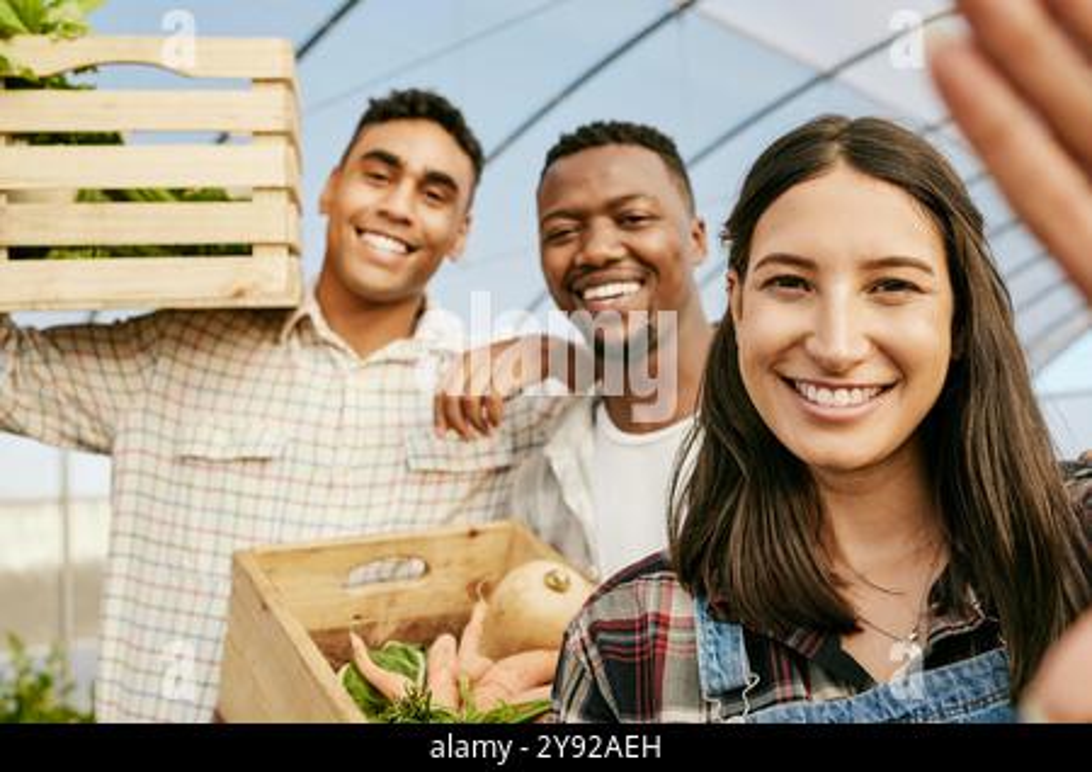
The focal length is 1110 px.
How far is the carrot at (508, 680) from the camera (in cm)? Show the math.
Endpoints: (469, 691), (555, 675)
Physical size ~ 9.5 cm
Apparent size = sqrt((555 - 469)**2 + (691 - 675)**2) = 87 px
Depth = focal length * physical size / apparent size = 1110 * 9.5 / 87 = 121.2 cm
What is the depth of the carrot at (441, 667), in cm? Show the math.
Endpoints: (443, 634), (445, 709)
Physical size ~ 8.3 cm
Apparent size = sqrt((445 - 443)**2 + (709 - 634)**2) = 75 px
Depth = focal length * physical size / apparent size = 1110 * 8.3 / 75 = 122.8 cm
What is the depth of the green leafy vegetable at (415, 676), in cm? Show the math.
Endpoints: (348, 696), (549, 699)
Physical size ~ 21.2 cm
Apparent size = sqrt((549 - 348)**2 + (699 - 696)**2) = 201 px
Depth = focal length * physical size / apparent size = 1110 * 21.2 / 201 = 117.1 cm
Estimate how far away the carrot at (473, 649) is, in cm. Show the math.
Endpoints: (475, 603), (481, 676)
Physical size ~ 8.3 cm
Apparent size = sqrt((481 - 475)**2 + (676 - 603)**2) = 73 px
Depth = focal length * physical size / apparent size = 1110 * 8.3 / 73 = 126.2 cm
